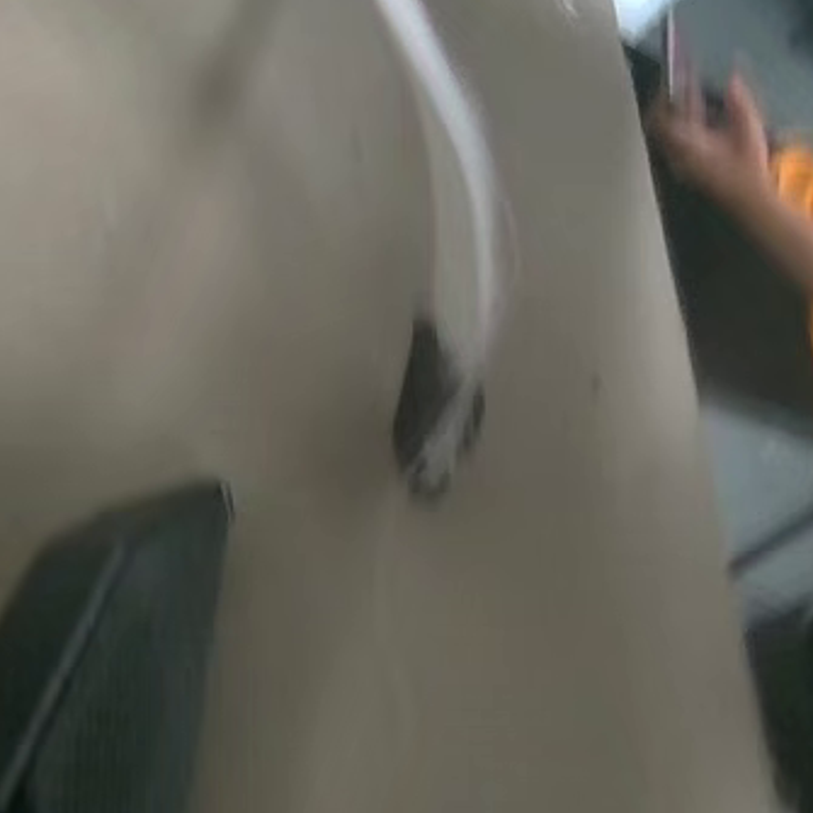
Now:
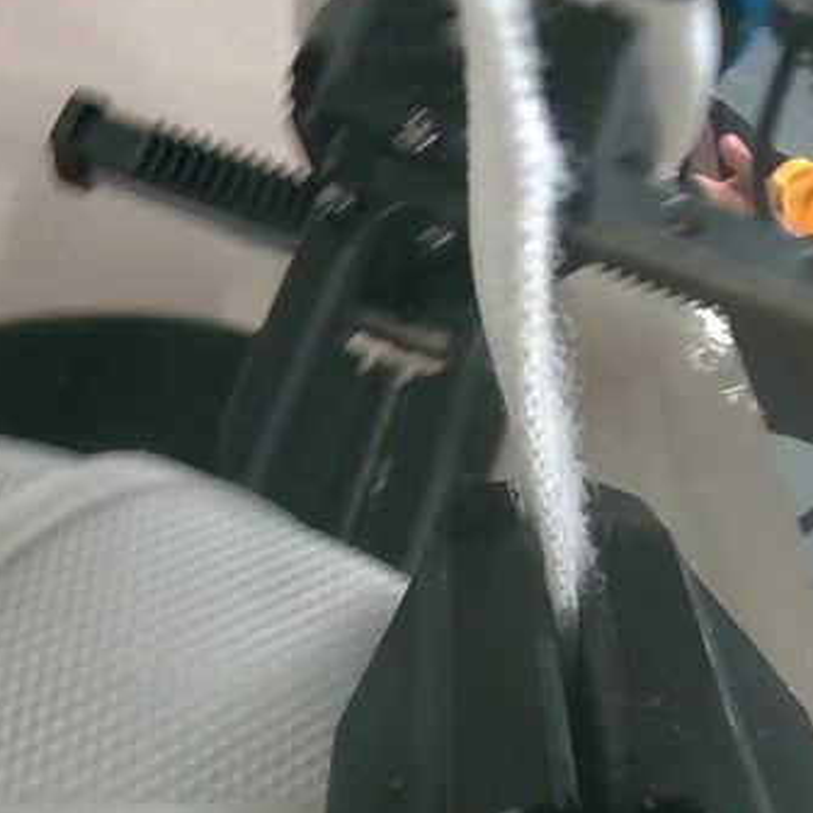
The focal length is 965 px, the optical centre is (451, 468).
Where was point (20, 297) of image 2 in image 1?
out of view
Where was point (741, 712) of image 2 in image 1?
on the gripper
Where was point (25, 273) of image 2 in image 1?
out of view
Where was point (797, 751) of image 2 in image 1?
on the gripper
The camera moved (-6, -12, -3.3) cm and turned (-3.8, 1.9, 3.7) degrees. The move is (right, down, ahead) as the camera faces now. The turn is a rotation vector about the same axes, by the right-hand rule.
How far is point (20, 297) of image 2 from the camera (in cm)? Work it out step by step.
Same point in image 1: out of view, so can't triangulate
Depth by eye ≈ 20.1 cm
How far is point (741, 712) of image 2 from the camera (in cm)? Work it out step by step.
Same point in image 1: it moves with the camera, so can't triangulate
Depth by eye ≈ 6.2 cm
